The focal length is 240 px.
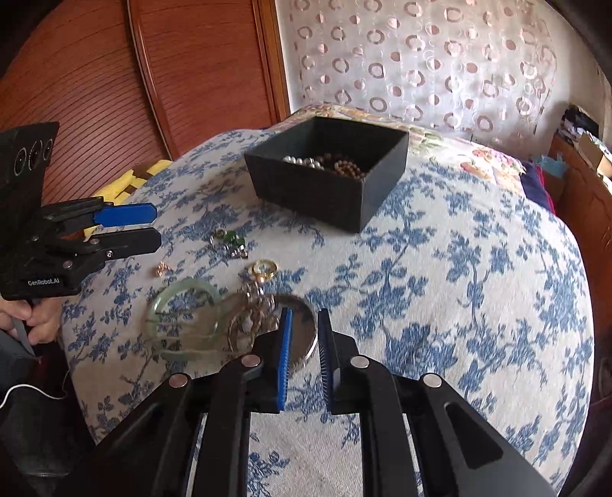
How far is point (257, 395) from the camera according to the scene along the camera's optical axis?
69mm

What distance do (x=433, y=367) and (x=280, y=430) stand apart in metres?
0.102

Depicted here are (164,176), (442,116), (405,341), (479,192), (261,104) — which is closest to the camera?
(405,341)

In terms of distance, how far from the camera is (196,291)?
0.601 feet

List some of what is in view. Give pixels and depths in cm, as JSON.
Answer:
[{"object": "round metal dish", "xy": [301, 328], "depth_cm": 15.3}]

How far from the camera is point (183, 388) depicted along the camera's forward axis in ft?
0.208

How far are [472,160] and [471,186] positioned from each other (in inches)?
35.24

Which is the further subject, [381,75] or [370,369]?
[381,75]

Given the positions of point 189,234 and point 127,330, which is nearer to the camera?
point 127,330

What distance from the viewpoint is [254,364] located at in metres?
0.077

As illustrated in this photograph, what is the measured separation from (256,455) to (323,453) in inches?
1.56

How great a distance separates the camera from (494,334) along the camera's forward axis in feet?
0.408

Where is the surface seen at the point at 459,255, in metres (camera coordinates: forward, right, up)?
(0.173, 0.135, 0.002)

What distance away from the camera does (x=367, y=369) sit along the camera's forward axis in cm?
7.1

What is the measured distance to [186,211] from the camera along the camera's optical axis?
0.860 feet

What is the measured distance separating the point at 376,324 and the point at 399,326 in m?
0.016

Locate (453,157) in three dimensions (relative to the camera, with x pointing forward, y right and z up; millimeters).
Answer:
(848, 680, 460)

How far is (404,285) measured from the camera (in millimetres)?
164
